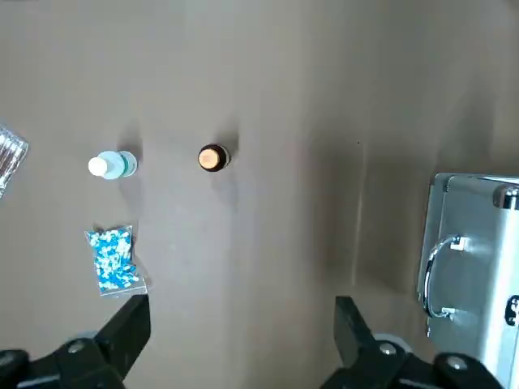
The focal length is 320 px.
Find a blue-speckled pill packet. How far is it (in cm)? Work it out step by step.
Position in the image: (113, 259)
Edge pixels: (108, 228), (124, 294)
Apparent size = sqrt((124 - 108)^2 + (294 - 228)^2) = 68 px
Actual size ≈ 13.3 cm
Depth = focal length * actual size / apparent size = 320 * 13.3 / 68 = 62.6 cm
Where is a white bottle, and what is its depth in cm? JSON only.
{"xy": [109, 164], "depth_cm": 48.4}
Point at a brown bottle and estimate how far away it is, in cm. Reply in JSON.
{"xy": [213, 158], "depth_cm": 47.4}
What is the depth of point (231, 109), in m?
0.555
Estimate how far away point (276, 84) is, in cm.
54.8
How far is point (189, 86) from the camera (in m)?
0.550
